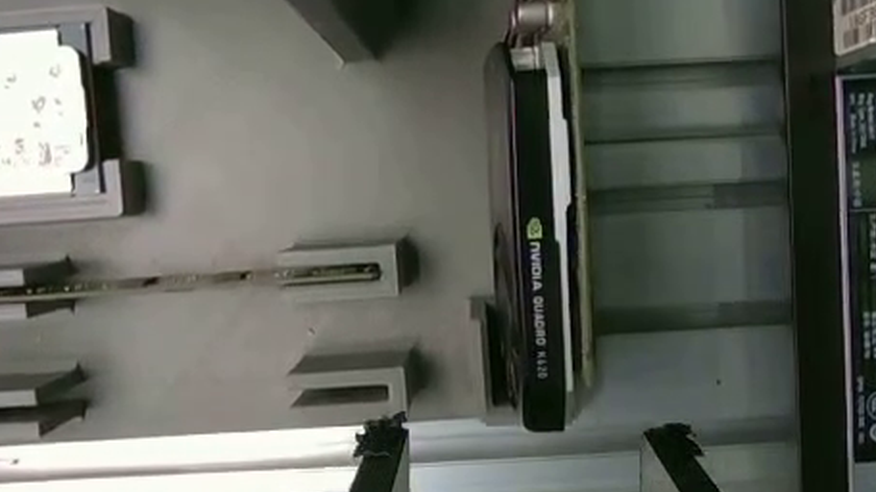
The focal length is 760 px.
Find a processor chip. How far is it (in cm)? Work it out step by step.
Position in the image: (14, 91)
Edges: (10, 32), (22, 195)
Span in the image = √((22 − 10)² + (195 − 32)²) = 163 px
Actual span ≈ 5.0 cm
Distance = focal length × actual span / span in the image = 760 × 5.0 / 163 = 23.3 cm
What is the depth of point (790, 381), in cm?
25.1
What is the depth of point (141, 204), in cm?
24.3
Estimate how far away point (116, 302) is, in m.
0.245
